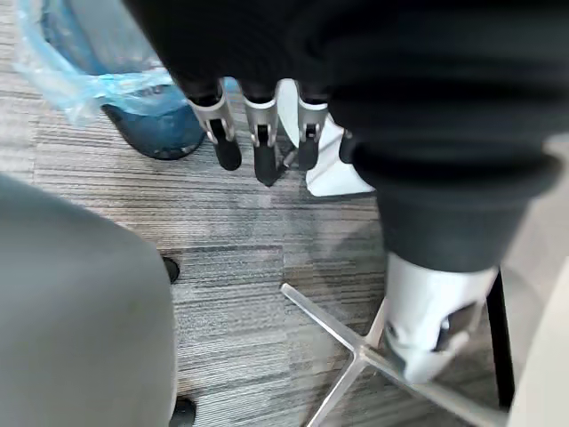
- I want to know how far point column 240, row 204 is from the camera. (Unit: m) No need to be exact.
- 0.59 metres
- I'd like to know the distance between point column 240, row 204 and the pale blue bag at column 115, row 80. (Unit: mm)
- 341 millimetres
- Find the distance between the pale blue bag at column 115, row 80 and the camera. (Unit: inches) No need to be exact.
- 11 inches
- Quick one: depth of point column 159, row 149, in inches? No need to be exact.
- 19 inches
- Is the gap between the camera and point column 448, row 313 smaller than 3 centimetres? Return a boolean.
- false
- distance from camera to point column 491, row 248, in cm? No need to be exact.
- 6 centimetres
